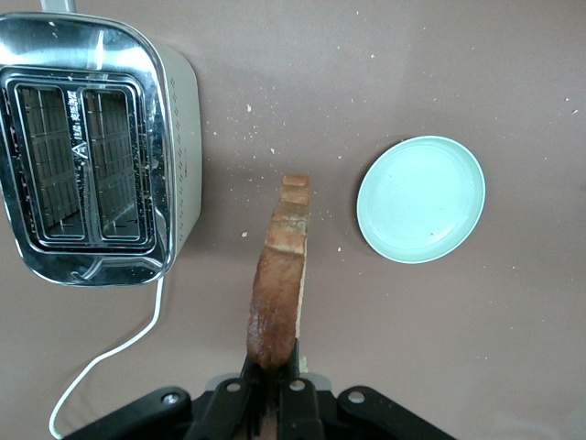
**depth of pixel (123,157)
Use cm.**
It's 36.0 cm away.

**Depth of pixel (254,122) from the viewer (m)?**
The camera is 0.493 m from pixel (254,122).

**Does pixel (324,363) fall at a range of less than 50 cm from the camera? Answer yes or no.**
No

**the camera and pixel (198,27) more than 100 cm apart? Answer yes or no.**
No

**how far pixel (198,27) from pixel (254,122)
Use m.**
roughly 0.134 m

